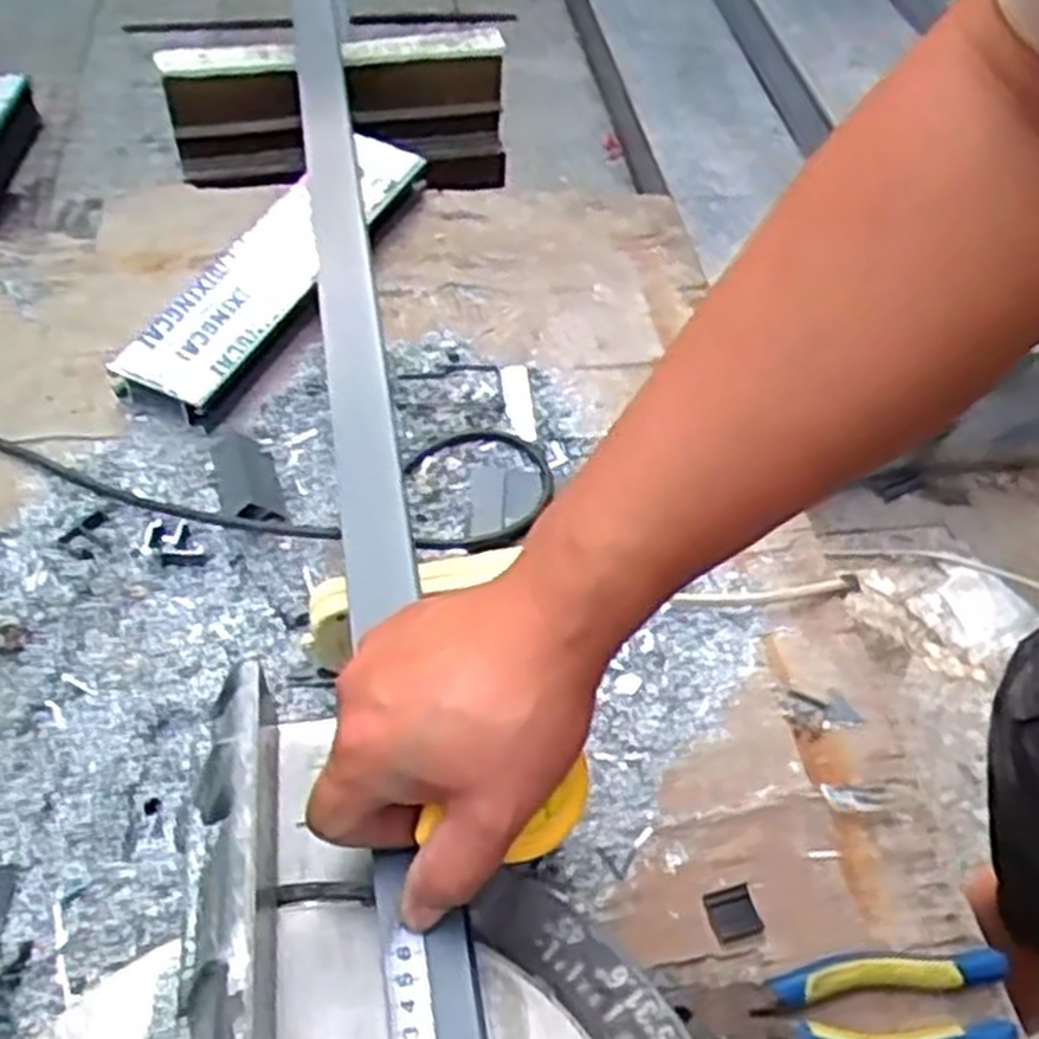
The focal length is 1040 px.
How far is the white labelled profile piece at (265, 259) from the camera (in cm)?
83.3
